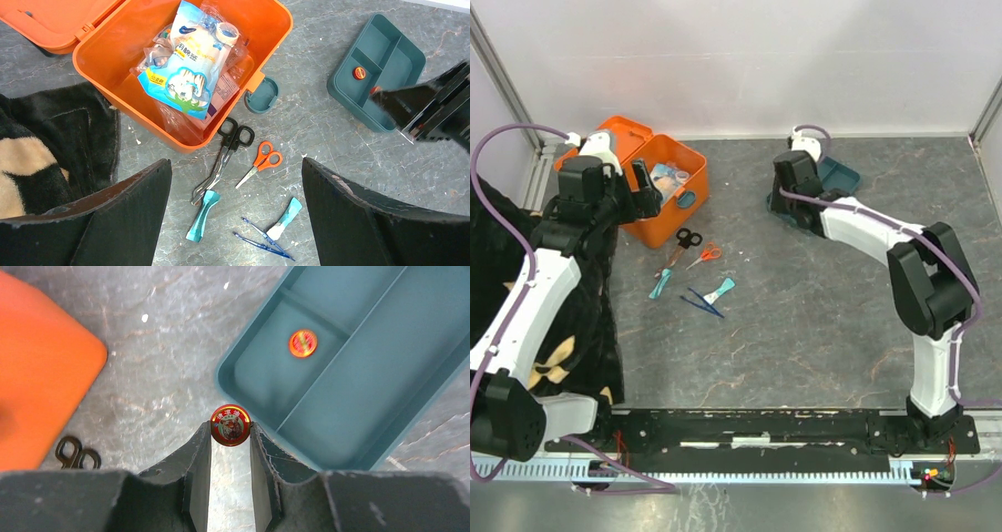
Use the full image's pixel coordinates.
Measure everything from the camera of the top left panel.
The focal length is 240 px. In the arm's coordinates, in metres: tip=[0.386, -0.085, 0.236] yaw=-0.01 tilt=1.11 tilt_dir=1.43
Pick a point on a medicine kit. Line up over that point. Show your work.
Medicine kit: pixel (277, 22)
Going straight down, the gripper lands at: (198, 176)
Error right in the picture: about 0.085 m
Error up in the picture: about 0.197 m
Picture right, in the arm's axes = (cos(yaw), sin(yaw)) = (cos(-0.01), sin(-0.01)) = (1.000, -0.010)
Picture up, in the arm's axes = (-sin(yaw), cos(yaw)) = (0.010, 1.000)
Move = error right * picture right + error up * picture up = 0.085 * (1.000, -0.010) + 0.197 * (0.010, 1.000) = (0.087, 0.196) m
New position = tip + move = (0.386, -0.085) + (0.087, 0.196) = (0.473, 0.111) m
Distance to move = sqrt(0.087^2 + 0.196^2) = 0.214 m
Already lined up (within 0.02 m)? 0.214 >= 0.02, so no
